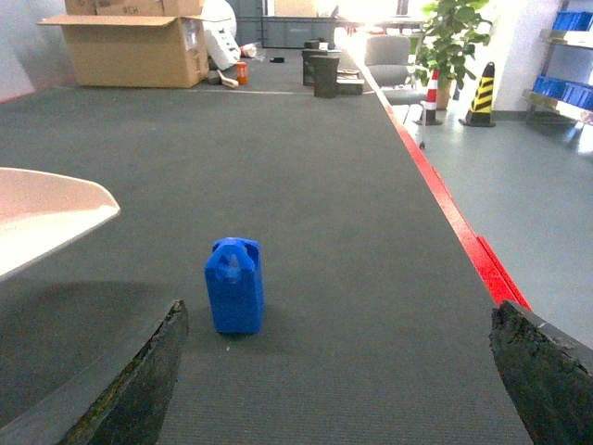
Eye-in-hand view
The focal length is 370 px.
1. Between the spot at (91, 273) and the spot at (234, 421), which is further from where the shot was taken?
the spot at (91, 273)
2. So how far away from us is the spot at (192, 185) in this picture? A rough figure will do.
684 mm
3. Could you estimate how far the spot at (147, 369) is from the camera? A rough figure will do.
77 mm
4. Need the closer of the spot at (11, 109) and the spot at (390, 351) to the camera.
the spot at (390, 351)
